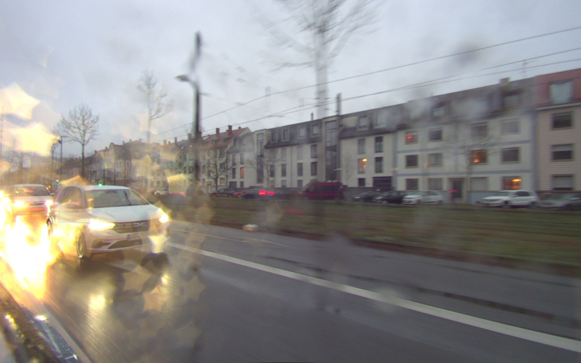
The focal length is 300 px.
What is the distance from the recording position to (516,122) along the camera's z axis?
32.3 metres

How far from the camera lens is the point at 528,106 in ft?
102

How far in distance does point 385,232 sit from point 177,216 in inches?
369

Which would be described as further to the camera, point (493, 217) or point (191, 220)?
point (493, 217)

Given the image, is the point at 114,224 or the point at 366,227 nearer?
the point at 114,224

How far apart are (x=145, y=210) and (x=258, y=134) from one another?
5218 cm

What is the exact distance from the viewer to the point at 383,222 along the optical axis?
1074 cm

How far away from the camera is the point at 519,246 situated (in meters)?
6.44

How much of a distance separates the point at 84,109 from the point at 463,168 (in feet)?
130

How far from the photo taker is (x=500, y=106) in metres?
33.8

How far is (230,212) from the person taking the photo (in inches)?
638

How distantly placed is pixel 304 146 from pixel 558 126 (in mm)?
31843

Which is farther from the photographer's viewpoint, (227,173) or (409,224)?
(227,173)

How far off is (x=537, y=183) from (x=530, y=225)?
87.0ft

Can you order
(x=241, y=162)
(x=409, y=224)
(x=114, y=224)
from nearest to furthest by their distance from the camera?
(x=114, y=224) < (x=409, y=224) < (x=241, y=162)

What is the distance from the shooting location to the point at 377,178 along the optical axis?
42.3 meters

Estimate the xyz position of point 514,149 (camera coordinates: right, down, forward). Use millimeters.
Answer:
(24251, -3215, 32062)

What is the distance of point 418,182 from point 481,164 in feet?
33.2

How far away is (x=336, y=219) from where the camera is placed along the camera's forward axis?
479 inches

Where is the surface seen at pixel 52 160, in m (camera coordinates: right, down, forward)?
(-27.73, -2.32, 35.86)

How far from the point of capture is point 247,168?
2391 inches

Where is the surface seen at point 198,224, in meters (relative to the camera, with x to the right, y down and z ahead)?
(-3.40, 1.67, 11.80)

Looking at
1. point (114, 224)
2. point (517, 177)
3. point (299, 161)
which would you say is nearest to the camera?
point (114, 224)
